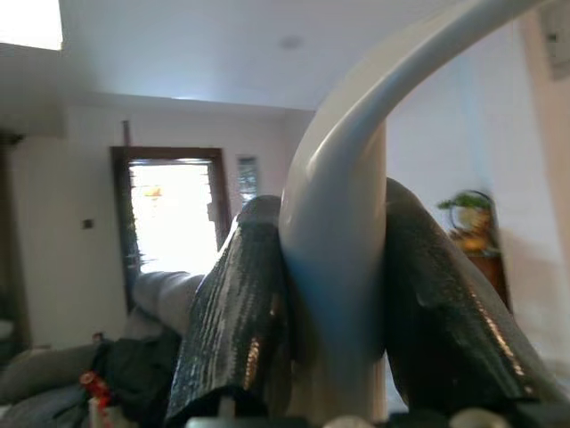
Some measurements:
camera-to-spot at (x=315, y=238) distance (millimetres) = 63
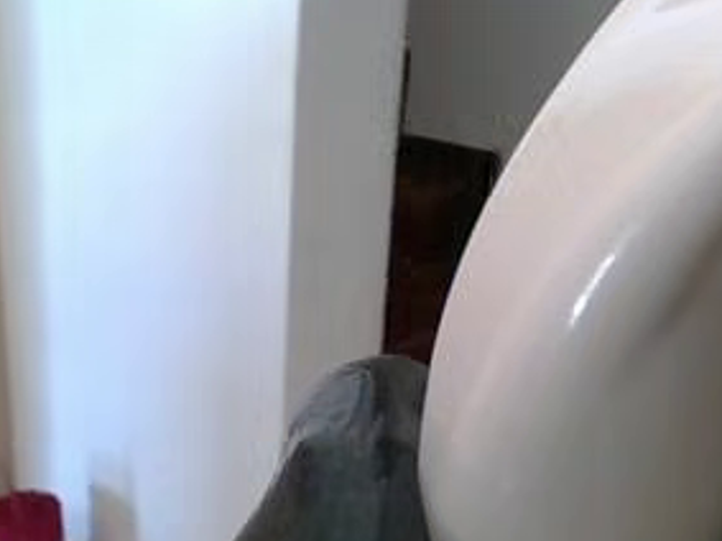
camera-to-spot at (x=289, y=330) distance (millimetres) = 974
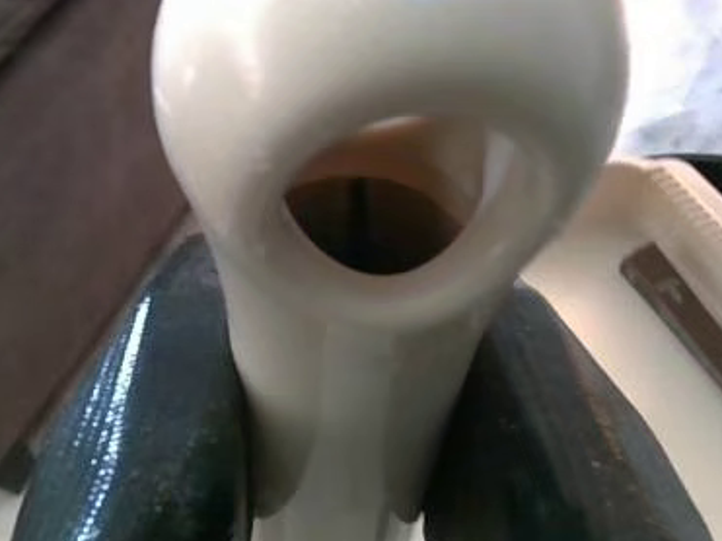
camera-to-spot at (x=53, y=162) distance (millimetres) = 869
